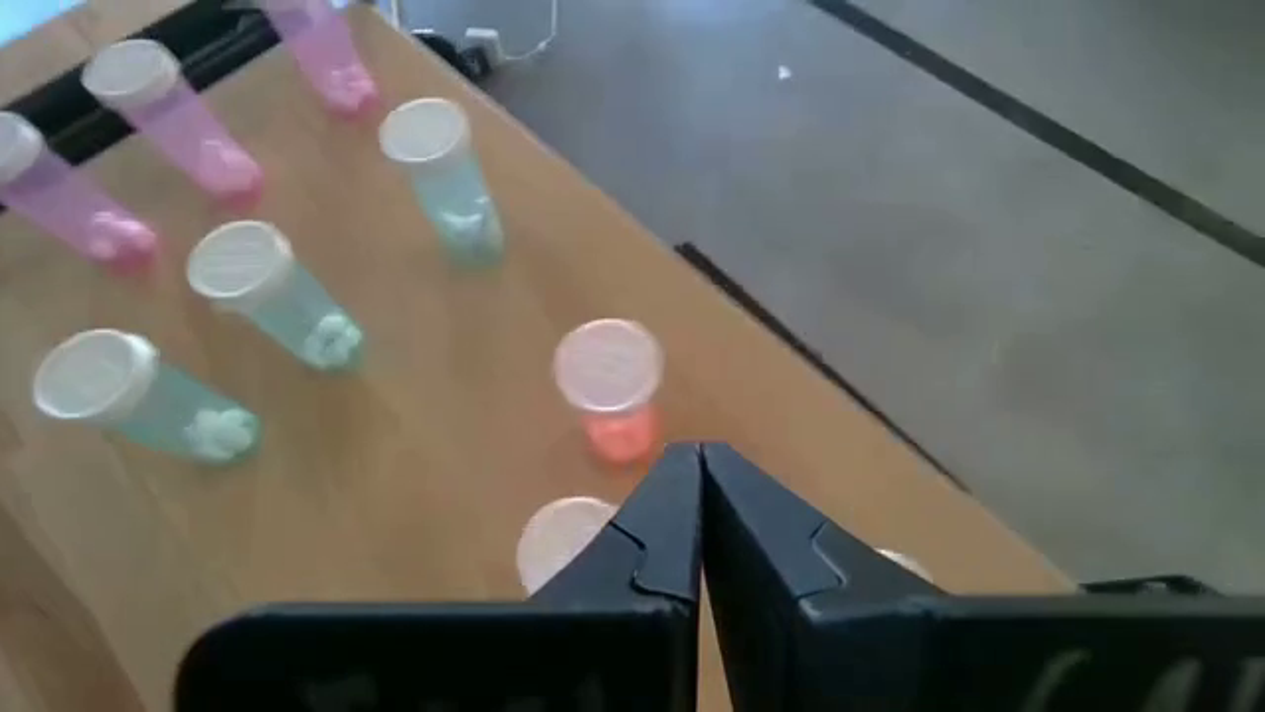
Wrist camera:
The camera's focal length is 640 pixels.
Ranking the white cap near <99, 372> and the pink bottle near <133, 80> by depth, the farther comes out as the pink bottle.
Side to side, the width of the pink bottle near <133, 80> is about 2.4cm.
